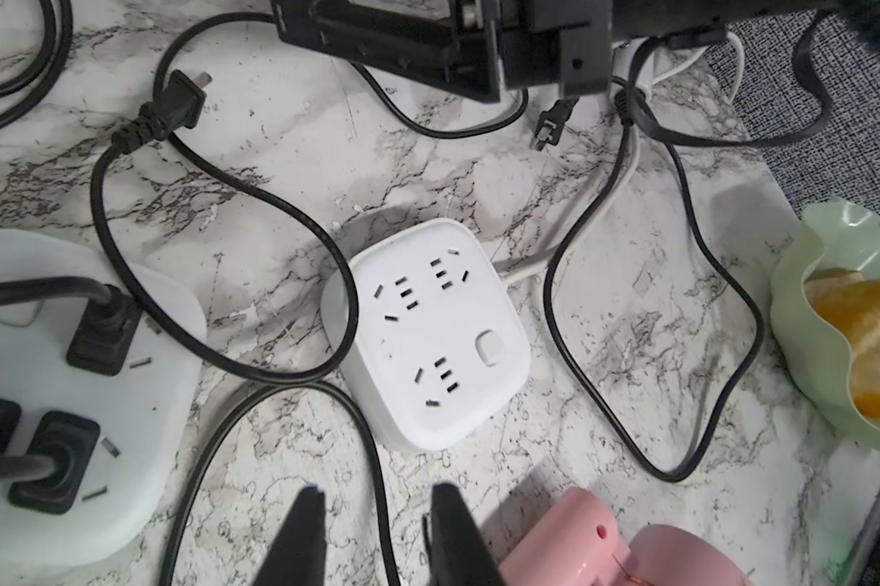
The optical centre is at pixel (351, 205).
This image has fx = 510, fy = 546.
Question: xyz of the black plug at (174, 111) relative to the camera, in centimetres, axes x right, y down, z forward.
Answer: (-9.2, -4.8, 24.1)

